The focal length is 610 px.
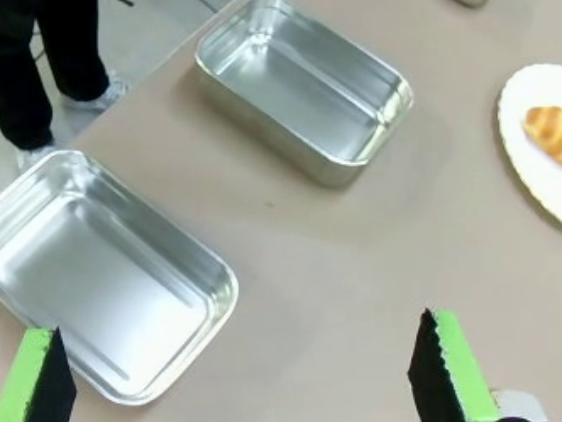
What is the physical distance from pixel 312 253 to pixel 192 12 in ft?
4.75

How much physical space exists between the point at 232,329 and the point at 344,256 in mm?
118

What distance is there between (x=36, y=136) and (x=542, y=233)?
115.6 cm

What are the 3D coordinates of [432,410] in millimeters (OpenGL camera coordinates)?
(34, -43, -127)

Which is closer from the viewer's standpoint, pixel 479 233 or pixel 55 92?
pixel 479 233

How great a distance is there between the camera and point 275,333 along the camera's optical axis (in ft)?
1.59

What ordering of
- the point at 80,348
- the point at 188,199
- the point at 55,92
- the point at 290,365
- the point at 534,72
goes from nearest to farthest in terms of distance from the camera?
the point at 80,348
the point at 290,365
the point at 188,199
the point at 534,72
the point at 55,92

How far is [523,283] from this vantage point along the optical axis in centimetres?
55.7

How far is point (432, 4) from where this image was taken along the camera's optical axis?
0.70m

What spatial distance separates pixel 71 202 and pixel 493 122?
1.449ft

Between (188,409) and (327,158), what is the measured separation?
22.7 centimetres

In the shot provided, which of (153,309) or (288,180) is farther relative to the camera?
(288,180)

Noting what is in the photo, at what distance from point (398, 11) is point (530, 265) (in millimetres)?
324

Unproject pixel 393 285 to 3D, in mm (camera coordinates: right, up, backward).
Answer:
(98, -65, -526)

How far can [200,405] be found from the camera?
0.44 meters

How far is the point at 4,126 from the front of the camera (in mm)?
1305

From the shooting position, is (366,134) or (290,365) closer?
(290,365)

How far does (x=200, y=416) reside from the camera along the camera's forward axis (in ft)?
1.45

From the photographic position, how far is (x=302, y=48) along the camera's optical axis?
0.59 meters

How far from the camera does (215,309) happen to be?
1.509 feet

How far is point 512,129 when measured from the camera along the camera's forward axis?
0.62m

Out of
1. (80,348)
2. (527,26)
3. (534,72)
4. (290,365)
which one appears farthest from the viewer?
(527,26)

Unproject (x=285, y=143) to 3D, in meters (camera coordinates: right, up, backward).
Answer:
(0.004, 0.058, -0.527)
